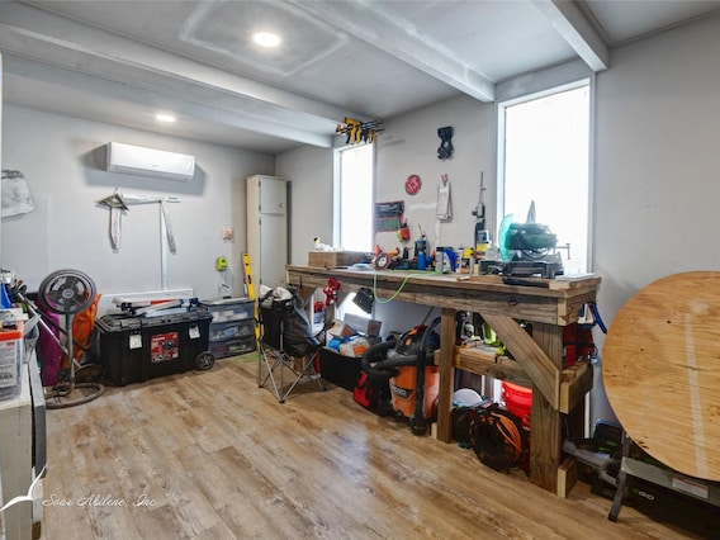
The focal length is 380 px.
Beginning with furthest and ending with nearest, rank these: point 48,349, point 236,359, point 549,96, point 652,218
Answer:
point 236,359
point 48,349
point 549,96
point 652,218

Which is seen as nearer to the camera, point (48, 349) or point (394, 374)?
point (394, 374)

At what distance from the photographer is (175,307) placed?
4.00 metres

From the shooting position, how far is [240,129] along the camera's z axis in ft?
13.8

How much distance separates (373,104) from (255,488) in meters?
3.14

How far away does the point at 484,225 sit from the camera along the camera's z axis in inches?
121

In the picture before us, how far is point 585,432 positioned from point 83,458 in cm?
324

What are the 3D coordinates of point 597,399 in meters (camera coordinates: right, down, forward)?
(1.58, 0.87, 2.55)

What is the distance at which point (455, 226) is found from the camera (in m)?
3.28

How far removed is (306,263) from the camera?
4998 millimetres

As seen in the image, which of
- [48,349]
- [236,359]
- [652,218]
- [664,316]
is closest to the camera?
[664,316]

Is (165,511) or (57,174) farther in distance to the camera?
(57,174)

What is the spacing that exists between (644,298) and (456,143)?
74.8 inches

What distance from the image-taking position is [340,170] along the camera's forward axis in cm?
449

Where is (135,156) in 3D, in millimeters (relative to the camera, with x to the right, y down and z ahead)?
(-2415, -1219, 4024)

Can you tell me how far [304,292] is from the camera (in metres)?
3.78

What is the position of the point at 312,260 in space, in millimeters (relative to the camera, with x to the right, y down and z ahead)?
(-478, -97, 3777)

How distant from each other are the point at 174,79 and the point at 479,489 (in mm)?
3377

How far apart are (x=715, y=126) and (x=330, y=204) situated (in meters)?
3.36

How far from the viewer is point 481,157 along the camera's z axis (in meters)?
3.08

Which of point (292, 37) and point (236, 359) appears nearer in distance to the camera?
point (292, 37)

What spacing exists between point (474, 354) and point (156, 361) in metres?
3.05

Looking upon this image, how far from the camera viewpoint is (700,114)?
215cm
